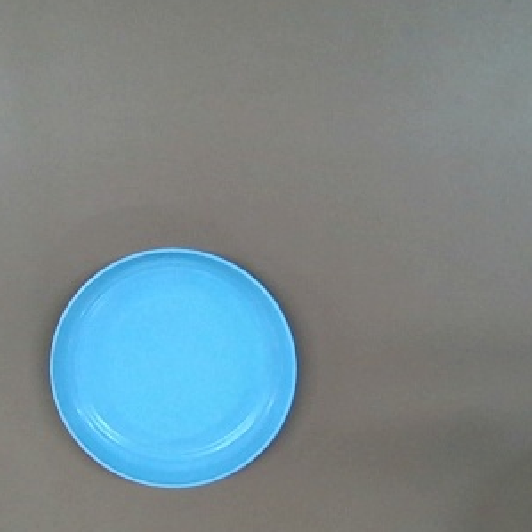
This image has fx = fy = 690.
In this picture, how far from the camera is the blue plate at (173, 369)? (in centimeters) I'd estimate 57.3 cm.
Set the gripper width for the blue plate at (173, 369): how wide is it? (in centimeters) I'd estimate 20.2 cm.
